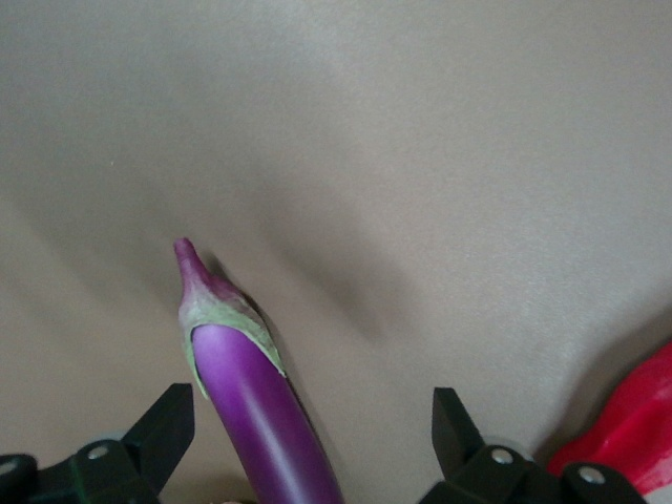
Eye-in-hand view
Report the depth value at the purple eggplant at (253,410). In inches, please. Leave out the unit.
6.9
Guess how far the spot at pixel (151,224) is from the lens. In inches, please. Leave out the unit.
8.1
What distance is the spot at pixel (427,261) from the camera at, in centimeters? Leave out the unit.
19.5
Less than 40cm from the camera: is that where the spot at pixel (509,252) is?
Yes.
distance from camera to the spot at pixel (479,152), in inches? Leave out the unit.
7.2
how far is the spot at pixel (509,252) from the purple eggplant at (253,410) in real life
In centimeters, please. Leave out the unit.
13.6
